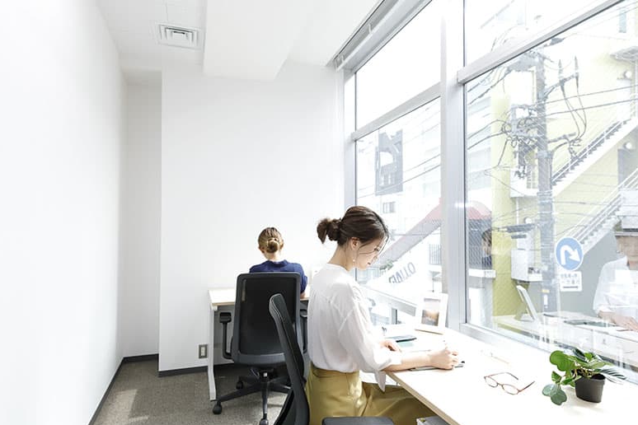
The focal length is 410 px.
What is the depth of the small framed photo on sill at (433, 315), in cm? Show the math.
Edges: (433, 292), (433, 332)
Real size ~ 21.7 cm
Size in pixels = 332 - 292 = 40 px
Distance = focal length * real size / size in pixels = 410 * 21.7 / 40 = 222.4 cm
